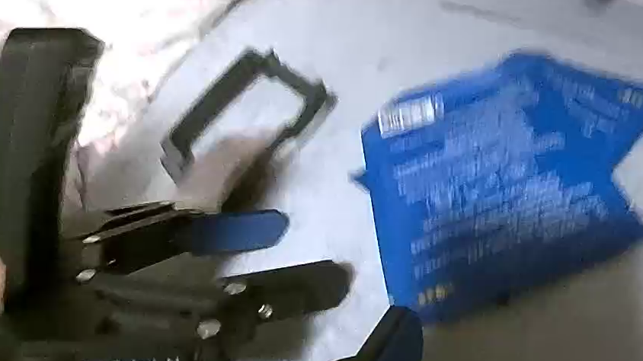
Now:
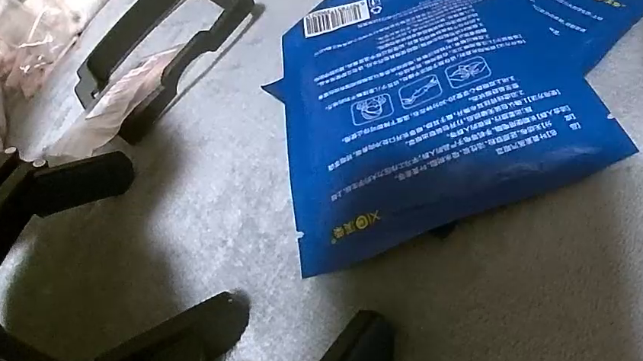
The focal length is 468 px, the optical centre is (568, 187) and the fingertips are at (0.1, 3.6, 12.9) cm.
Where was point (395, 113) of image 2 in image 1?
[462, 204]
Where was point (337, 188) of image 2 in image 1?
[419, 265]
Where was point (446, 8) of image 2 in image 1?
[499, 111]
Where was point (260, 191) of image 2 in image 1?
[352, 262]
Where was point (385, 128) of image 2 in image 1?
[455, 216]
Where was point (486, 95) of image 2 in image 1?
[534, 188]
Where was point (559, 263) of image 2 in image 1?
[588, 319]
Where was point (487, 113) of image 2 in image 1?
[534, 204]
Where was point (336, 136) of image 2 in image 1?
[415, 223]
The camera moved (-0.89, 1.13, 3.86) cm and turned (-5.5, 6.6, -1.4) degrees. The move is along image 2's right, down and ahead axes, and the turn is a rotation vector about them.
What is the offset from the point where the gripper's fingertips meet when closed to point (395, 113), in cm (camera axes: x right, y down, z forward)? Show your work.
In image 1: (462, 204)
Lens distortion: too large to triangulate
Depth ~ 13.6 cm
Right of the camera ~ -5.3 cm
Down from the camera ~ -2.3 cm
Offset = (right, down, depth) - fingertips = (-5.3, -2.3, 13.6) - (0.1, 3.6, 12.9) = (-5.4, -5.9, 0.7) cm
If I closed now, would that point be between the fingertips? no
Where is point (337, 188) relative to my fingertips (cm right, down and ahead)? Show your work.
In image 1: (419, 265)
Lens distortion: too large to triangulate
Depth ~ 12.2 cm
Right of the camera ~ -6.6 cm
Down from the camera ~ 0.0 cm
Offset = (right, down, depth) - fingertips = (-6.6, 0.0, 12.2) - (0.1, 3.6, 12.9) = (-6.7, -3.6, -0.7) cm
If I closed now, would that point be between the fingertips? no
